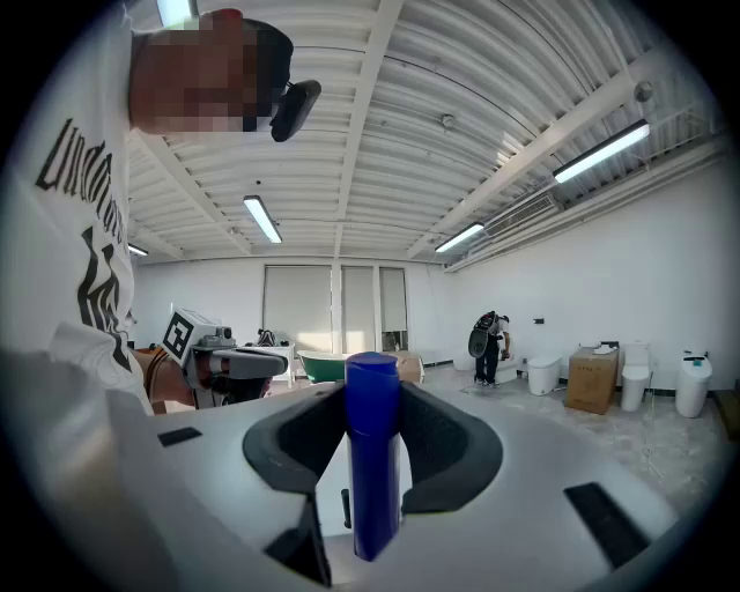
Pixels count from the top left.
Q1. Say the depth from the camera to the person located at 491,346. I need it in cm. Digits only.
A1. 249

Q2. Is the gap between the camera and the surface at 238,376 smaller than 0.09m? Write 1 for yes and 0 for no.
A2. 0

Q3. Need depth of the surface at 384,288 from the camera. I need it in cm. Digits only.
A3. 435

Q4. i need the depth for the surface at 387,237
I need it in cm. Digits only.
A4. 348

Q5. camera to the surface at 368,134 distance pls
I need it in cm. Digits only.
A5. 128

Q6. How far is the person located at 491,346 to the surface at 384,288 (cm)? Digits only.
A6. 269

